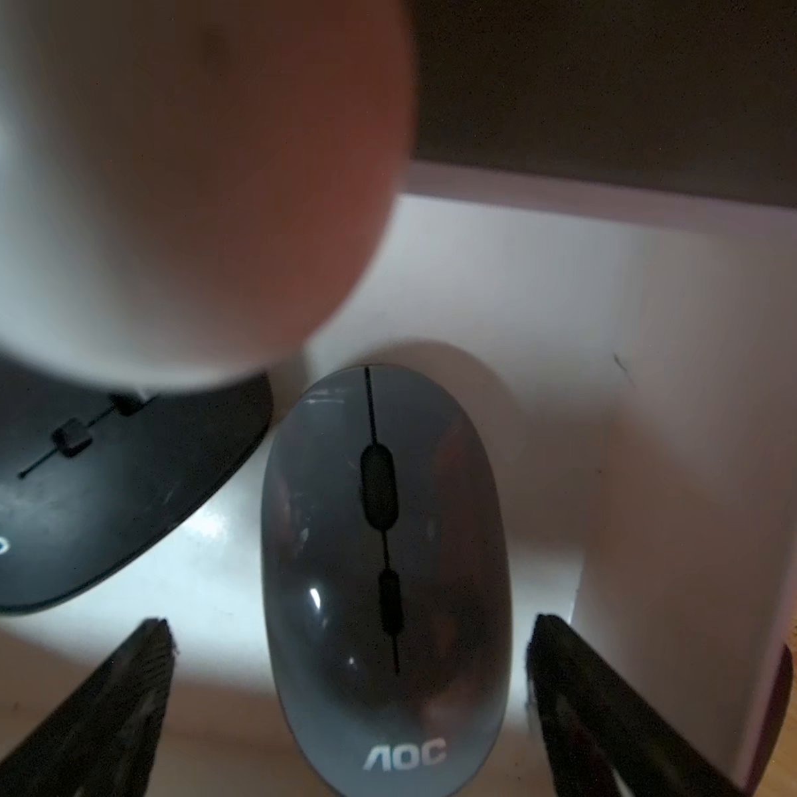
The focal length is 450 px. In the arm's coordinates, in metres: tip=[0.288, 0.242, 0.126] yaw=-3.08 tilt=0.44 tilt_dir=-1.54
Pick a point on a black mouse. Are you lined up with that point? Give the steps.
Black mouse: pixel (24, 497)
Spot straight below the gripper: (357, 640)
Offset right in the picture: about -0.073 m
Offset up in the picture: about 0.028 m
Picture right, in the arm's axes = (cos(yaw), sin(yaw)) = (cos(-3.08), sin(-3.08)) = (-0.998, -0.062)
Picture up, in the arm's axes = (-sin(yaw), cos(yaw)) = (0.062, -0.998)
Move = offset right * picture right + offset up * picture up = -0.073 * (-0.998, -0.062) + 0.028 * (0.062, -0.998) = (0.075, -0.023) m
Goal = tip + move = (0.288, 0.242) + (0.075, -0.023) = (0.363, 0.219) m
Distance to move = sqrt(0.075^2 + (-0.023)^2) = 0.078 m
Lined up (within 0.02 m)? 0.078 >= 0.02, so no
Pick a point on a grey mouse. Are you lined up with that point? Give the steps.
Grey mouse: pixel (384, 551)
Spot straight below the gripper: (357, 640)
Offset right in the picture: about 0.006 m
Offset up in the picture: about 0.018 m
Picture right, in the arm's axes = (cos(yaw), sin(yaw)) = (cos(-3.08), sin(-3.08)) = (-0.998, -0.062)
Picture up, in the arm's axes = (-sin(yaw), cos(yaw)) = (0.062, -0.998)
Move = offset right * picture right + offset up * picture up = 0.006 * (-0.998, -0.062) + 0.018 * (0.062, -0.998) = (-0.005, -0.018) m
Goal = tip + move = (0.288, 0.242) + (-0.005, -0.018) = (0.283, 0.224) m
Distance to move = sqrt((-0.005)^2 + (-0.018)^2) = 0.019 m
Lined up (within 0.02 m)? 0.019 < 0.02, so yes
